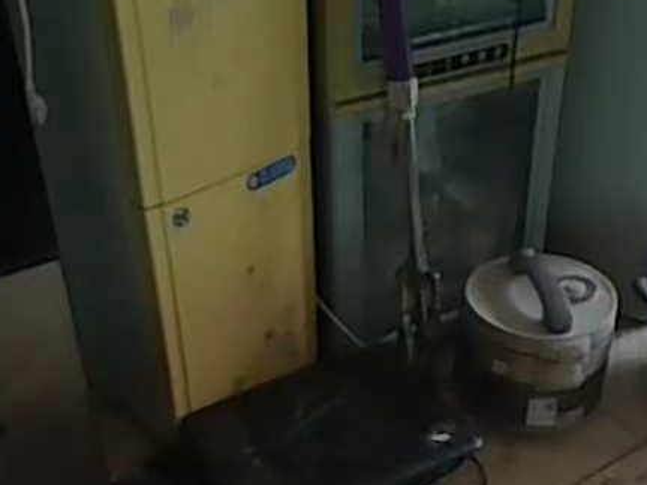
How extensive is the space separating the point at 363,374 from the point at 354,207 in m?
0.259

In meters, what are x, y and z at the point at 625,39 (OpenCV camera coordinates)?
(0.474, -0.317, 1.619)

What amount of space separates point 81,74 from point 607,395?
96.5cm

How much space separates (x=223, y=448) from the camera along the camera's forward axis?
139.3 cm

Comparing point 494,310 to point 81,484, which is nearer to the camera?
point 81,484

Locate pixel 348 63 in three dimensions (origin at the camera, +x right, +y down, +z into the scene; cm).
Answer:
(3.4, -24.6, 142.5)

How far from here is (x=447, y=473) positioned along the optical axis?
144.3 cm

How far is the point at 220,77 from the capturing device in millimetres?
1316

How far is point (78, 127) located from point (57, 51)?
0.341ft

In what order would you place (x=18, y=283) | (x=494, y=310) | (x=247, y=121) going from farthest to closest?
(x=494, y=310)
(x=247, y=121)
(x=18, y=283)

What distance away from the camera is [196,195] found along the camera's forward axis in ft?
4.427

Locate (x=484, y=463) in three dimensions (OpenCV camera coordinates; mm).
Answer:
(245, 336, 1526)

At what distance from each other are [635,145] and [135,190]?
0.863 metres

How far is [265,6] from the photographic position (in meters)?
1.337

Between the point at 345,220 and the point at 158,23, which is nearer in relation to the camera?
the point at 158,23

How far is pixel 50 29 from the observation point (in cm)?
124.1

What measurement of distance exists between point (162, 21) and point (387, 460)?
698 millimetres

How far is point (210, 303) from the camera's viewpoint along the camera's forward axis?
1435 millimetres

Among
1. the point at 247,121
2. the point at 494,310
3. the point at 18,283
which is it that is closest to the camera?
the point at 18,283

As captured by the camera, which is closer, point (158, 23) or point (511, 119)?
point (158, 23)

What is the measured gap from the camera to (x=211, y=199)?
1.375m

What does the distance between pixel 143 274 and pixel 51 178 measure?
0.168m

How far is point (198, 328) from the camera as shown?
56.38 inches
